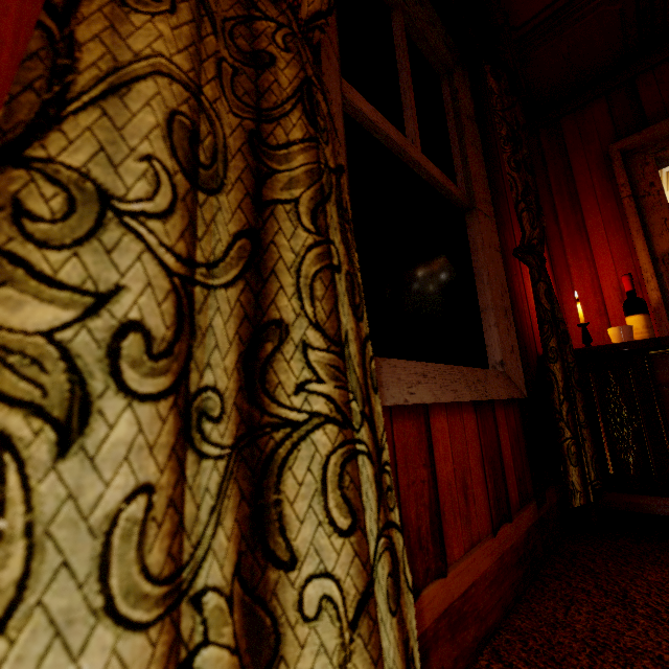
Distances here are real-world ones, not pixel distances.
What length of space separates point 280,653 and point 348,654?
0.07 metres

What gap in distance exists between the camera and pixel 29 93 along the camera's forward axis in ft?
0.89

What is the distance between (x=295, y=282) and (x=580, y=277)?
9.33 feet

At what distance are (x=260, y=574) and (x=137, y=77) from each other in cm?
48

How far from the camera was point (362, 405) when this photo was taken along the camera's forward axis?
440mm

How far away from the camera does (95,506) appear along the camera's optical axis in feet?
0.71

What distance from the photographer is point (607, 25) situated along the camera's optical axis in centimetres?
217

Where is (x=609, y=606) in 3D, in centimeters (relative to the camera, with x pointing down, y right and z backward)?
(79, 79, -97)

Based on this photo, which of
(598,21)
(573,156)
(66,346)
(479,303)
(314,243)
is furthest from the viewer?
(573,156)

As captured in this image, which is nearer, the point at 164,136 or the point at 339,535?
the point at 164,136

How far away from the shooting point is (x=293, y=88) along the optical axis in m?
0.46

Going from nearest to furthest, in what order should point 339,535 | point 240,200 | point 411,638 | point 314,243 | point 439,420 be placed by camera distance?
point 339,535
point 240,200
point 314,243
point 411,638
point 439,420

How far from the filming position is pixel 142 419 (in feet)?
0.81

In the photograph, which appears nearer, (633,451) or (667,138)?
(633,451)

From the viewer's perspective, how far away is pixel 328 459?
376mm

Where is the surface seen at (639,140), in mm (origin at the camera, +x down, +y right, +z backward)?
(-1310, 2059, -2260)

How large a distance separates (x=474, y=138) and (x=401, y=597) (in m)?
1.77

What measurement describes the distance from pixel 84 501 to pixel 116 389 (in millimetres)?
72

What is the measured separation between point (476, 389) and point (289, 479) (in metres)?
0.81

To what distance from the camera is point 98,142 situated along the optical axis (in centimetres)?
27

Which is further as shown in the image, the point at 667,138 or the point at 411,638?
the point at 667,138

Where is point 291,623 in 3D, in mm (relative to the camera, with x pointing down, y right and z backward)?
(285, -43, -330)

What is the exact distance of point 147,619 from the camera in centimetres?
23
